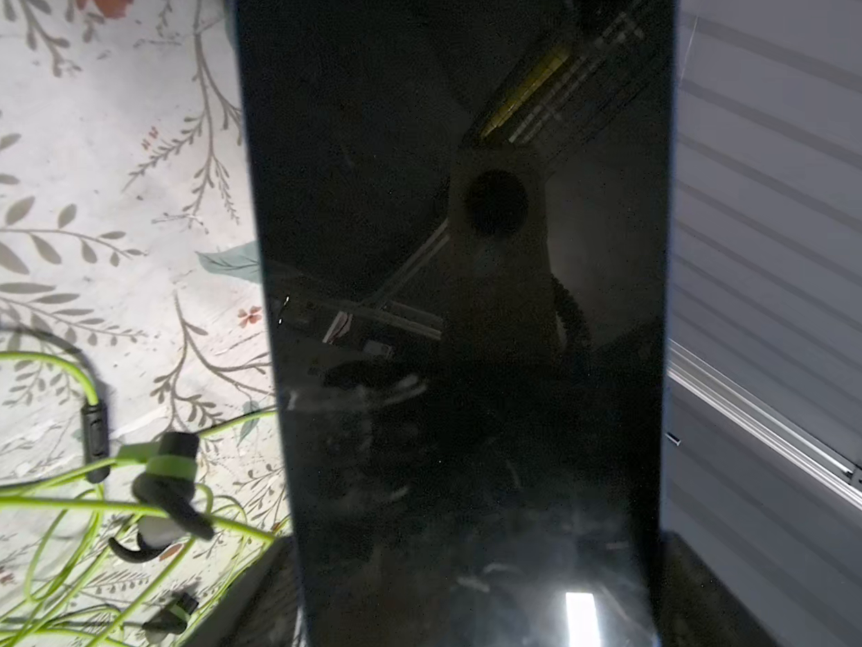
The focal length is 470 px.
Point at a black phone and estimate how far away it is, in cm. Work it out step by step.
Location: (489, 286)
Opposite edges: (268, 304), (665, 304)
Size in the image = 665 - 268 = 397 px
Physical size: about 6.4 cm
Distance from the camera = focal length * physical size / size in the image = 470 * 6.4 / 397 = 7.6 cm
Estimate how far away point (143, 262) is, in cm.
15.0
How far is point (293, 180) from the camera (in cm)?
7.3
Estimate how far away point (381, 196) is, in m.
0.07
